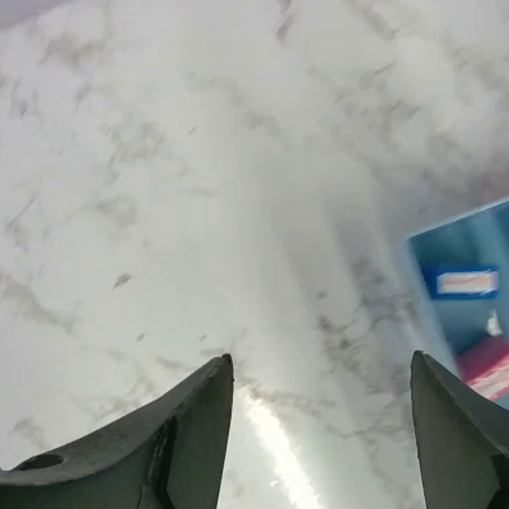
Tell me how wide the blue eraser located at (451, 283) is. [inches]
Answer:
0.7
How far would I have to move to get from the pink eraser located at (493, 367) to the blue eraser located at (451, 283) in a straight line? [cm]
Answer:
5.1
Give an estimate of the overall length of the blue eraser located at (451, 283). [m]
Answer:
0.038
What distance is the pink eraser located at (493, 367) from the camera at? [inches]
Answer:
10.7
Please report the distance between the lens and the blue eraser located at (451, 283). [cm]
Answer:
26.8
